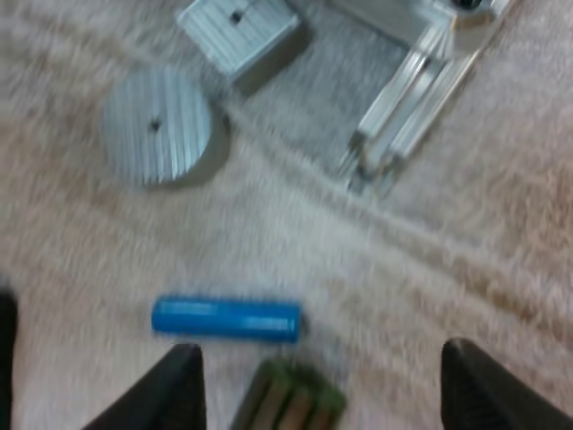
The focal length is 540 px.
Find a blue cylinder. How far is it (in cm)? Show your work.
Pixel: (269, 322)
Edge pixels: (152, 314), (299, 323)
Size in pixels = sqrt((299 - 152)^2 + (323 - 314)^2) = 147 px
Real size ≈ 6.5 cm
Distance = focal length * real size / size in pixels = 540 * 6.5 / 147 = 23.9 cm
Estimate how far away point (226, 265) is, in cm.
25.2
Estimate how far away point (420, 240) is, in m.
0.240
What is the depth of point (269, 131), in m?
0.251
